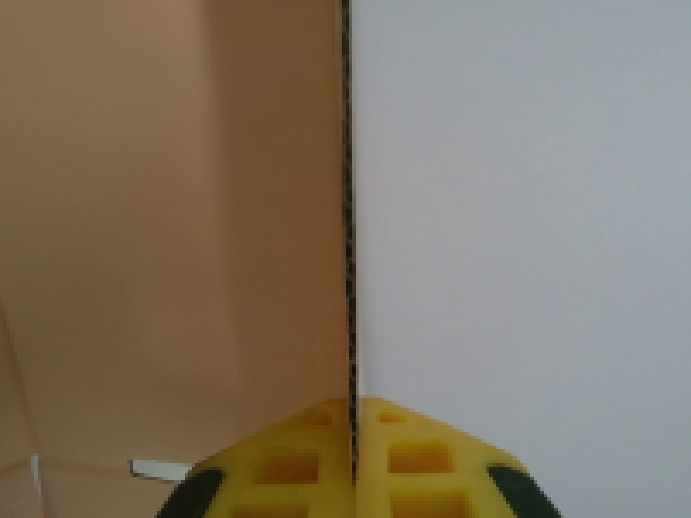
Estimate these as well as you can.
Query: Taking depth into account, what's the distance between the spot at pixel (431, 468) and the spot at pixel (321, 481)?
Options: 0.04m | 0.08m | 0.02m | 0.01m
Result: 0.02m
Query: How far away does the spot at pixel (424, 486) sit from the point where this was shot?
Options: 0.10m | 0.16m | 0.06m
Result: 0.06m
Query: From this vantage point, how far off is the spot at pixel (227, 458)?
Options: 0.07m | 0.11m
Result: 0.07m
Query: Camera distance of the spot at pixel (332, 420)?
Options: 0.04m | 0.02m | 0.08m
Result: 0.08m
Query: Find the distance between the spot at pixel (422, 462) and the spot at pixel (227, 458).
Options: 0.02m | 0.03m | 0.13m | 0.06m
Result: 0.03m
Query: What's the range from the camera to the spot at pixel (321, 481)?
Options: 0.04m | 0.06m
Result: 0.06m
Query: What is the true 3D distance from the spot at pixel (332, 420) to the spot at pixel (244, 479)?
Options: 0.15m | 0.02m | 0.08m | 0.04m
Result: 0.02m
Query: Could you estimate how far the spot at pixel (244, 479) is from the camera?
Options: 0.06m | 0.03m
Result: 0.06m
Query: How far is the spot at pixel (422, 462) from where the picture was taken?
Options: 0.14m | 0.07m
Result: 0.07m
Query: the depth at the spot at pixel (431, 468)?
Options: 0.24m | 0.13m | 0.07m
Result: 0.07m
